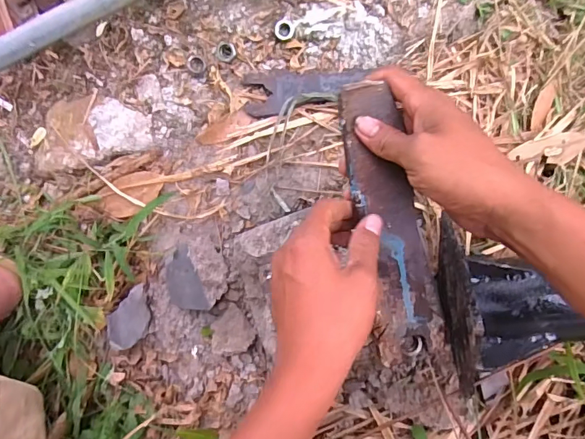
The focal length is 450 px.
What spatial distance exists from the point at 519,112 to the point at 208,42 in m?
0.40

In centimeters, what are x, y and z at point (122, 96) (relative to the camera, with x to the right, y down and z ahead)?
(-22.5, -16.3, 59.1)

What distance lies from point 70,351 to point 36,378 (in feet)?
0.21

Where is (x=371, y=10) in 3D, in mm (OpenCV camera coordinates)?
(97, -255, 545)

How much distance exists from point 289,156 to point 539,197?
1.134 ft

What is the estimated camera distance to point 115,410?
58.6cm

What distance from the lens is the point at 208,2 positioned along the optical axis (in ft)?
1.90

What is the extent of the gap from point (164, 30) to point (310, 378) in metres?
0.49

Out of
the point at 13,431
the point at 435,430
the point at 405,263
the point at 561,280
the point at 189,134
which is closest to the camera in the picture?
the point at 561,280

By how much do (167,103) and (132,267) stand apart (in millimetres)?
226

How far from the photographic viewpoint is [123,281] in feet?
2.00

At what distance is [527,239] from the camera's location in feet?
0.94

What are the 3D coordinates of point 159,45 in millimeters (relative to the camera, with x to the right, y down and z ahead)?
(-173, -227, 583)

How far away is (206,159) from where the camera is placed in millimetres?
586

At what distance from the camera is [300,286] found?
0.30m

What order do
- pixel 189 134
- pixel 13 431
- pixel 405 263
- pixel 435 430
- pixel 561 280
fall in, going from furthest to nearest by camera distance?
pixel 189 134
pixel 435 430
pixel 13 431
pixel 405 263
pixel 561 280

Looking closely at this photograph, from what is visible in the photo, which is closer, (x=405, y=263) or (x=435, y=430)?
(x=405, y=263)

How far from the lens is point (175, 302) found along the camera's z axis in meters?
0.59

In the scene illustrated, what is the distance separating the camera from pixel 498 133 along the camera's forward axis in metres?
0.56

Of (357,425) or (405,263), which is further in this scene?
(357,425)

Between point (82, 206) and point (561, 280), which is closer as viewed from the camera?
point (561, 280)

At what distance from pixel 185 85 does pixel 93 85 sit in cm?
12.7

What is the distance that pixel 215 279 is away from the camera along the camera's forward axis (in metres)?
0.55
